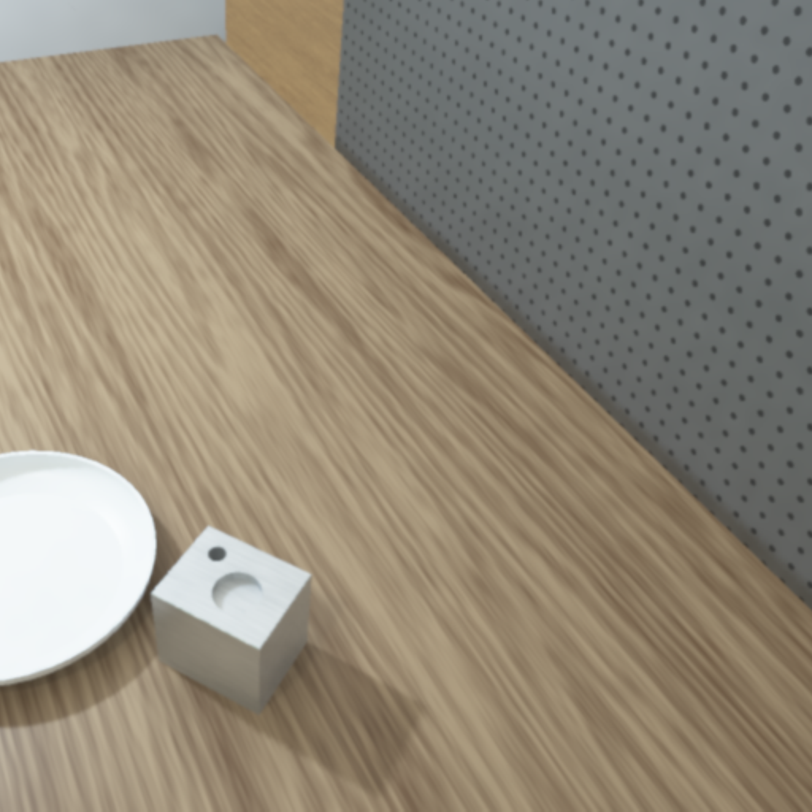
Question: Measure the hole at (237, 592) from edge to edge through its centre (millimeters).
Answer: 26 mm

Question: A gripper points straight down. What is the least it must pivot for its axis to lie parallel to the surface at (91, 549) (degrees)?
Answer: 90°

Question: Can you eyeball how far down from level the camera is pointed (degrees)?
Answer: 42°

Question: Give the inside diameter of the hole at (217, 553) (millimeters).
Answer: 10 mm

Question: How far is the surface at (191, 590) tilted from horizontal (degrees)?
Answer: 0°

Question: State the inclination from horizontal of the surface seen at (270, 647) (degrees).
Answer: 89°

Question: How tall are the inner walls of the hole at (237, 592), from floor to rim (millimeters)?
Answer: 6 mm

